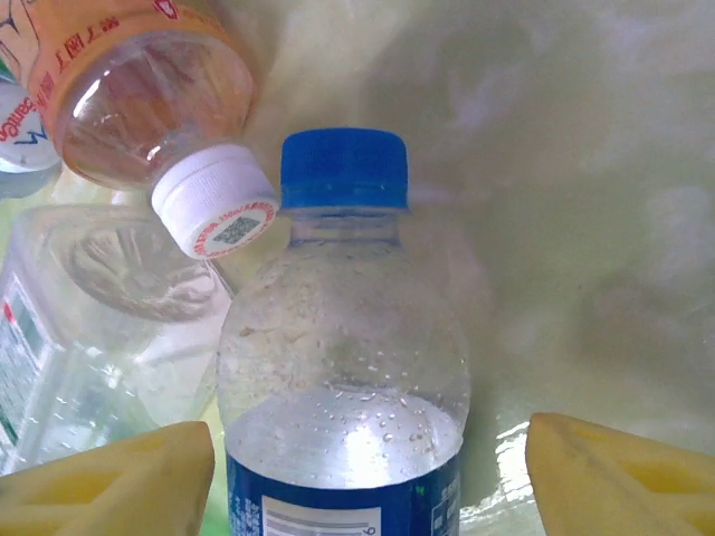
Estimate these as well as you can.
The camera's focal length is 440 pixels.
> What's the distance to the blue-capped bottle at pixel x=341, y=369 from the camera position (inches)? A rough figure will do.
Close to 4 inches.
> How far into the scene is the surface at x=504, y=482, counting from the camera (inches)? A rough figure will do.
Close to 5 inches.
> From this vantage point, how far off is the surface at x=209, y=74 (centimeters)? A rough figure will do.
Approximately 12 centimeters.
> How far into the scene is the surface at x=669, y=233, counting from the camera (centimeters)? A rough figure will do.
Approximately 10 centimeters.
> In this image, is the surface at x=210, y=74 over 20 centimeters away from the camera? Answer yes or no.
no
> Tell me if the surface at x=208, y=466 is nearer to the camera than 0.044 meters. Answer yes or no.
no
